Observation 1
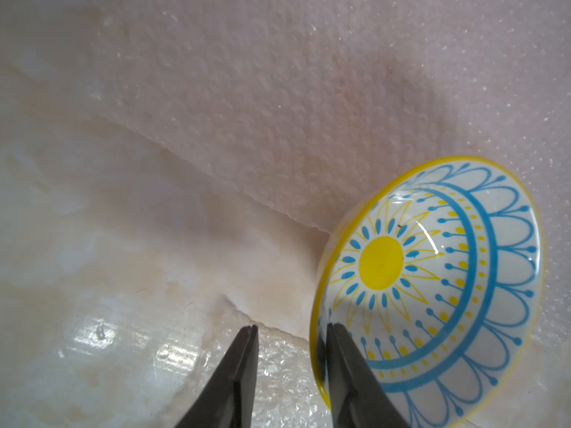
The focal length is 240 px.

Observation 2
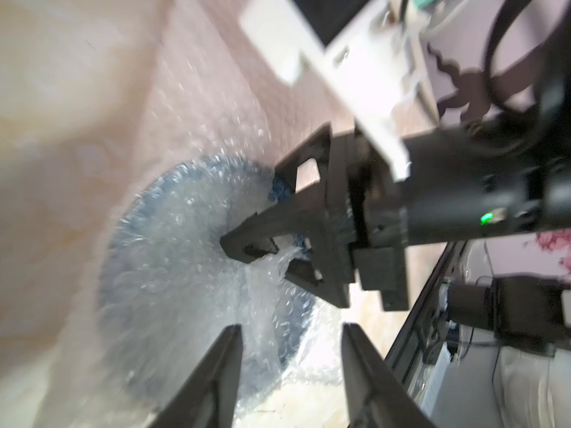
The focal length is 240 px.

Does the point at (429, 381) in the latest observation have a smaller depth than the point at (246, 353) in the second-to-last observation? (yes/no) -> no
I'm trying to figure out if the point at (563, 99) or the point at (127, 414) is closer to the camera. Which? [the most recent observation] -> the point at (563, 99)
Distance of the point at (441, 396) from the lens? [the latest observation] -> approximately 36.3 cm
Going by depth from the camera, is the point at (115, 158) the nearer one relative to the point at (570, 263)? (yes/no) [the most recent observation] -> yes
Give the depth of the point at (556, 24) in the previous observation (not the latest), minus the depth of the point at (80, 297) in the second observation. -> 3.4 cm
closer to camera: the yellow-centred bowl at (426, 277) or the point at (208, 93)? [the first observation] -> the point at (208, 93)
